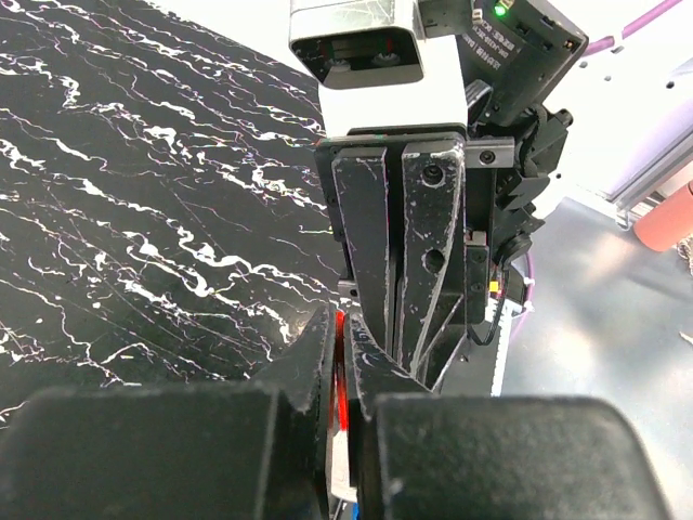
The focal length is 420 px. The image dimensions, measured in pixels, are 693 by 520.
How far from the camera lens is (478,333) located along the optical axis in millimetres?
509

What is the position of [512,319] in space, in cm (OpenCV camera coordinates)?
(21.1, 7.1, 54.0)

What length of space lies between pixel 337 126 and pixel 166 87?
0.542 meters

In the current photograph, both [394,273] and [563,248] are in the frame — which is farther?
[563,248]

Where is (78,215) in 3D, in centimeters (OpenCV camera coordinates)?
(-29.9, -5.4, 46.5)

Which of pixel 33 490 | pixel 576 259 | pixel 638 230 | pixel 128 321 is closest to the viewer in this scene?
pixel 33 490

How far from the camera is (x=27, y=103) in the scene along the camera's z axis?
53.0cm

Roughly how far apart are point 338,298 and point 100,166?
1.082 ft

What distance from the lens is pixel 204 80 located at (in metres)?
0.638

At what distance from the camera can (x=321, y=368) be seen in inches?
3.75

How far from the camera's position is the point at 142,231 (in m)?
0.474

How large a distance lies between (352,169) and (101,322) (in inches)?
14.14

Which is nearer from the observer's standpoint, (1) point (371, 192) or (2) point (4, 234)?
(1) point (371, 192)

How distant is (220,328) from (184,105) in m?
0.350

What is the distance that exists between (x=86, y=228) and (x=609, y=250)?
73.1cm

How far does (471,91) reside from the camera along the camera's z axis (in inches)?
8.24

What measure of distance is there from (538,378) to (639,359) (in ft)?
0.562

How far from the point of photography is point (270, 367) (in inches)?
3.63

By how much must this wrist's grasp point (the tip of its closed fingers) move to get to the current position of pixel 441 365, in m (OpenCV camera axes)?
(0.045, 0.028, 0.045)

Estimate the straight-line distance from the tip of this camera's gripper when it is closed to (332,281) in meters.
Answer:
0.355

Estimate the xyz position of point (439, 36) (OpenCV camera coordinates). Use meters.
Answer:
(0.032, -0.080, 0.148)

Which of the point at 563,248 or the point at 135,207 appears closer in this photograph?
the point at 135,207

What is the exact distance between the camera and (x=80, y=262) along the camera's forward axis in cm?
43.5

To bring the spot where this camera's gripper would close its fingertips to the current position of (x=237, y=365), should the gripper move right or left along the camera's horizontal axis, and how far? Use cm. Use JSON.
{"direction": "left", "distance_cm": 10.8}

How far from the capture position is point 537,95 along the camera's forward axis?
8.34 inches

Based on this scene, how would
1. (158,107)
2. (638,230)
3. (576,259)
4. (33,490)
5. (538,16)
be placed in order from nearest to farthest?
(33,490) < (538,16) < (158,107) < (576,259) < (638,230)

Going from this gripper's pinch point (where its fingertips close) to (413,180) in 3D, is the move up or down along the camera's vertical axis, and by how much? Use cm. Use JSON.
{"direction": "up", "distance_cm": 5.0}
